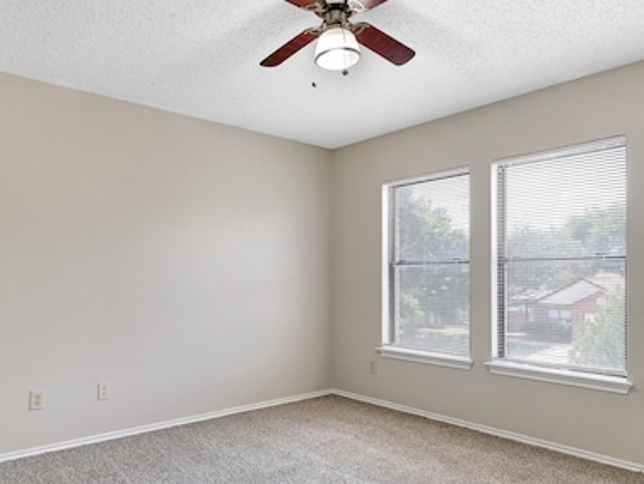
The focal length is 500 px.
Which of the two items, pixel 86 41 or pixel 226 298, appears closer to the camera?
pixel 86 41

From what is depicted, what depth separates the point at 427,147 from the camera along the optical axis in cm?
447

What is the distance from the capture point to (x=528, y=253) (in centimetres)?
380

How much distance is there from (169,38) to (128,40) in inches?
9.5

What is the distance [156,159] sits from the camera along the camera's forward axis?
4088 mm

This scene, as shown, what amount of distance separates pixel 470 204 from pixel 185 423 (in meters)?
2.93

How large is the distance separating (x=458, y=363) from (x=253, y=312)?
187 centimetres

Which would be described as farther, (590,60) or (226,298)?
(226,298)

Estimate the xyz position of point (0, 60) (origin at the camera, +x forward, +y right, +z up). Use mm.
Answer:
(3230, -2009, 1123)

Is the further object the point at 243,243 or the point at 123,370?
the point at 243,243

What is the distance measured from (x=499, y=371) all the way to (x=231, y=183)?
2742 millimetres

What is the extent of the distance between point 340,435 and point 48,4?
3.28 m

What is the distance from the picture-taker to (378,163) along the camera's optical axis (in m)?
4.91

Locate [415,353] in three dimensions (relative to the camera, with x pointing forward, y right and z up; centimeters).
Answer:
(441, 83, -99)

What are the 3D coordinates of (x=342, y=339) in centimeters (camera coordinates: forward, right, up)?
(512, 21, -101)

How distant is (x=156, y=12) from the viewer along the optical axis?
267cm

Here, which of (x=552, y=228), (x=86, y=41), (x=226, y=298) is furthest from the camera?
(x=226, y=298)

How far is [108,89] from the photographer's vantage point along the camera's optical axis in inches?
146

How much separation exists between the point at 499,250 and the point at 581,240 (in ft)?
2.00

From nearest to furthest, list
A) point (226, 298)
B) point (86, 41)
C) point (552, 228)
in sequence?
1. point (86, 41)
2. point (552, 228)
3. point (226, 298)

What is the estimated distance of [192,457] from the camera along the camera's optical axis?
10.8 feet

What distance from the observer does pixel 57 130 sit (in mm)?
3601

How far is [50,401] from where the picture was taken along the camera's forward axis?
11.2 ft
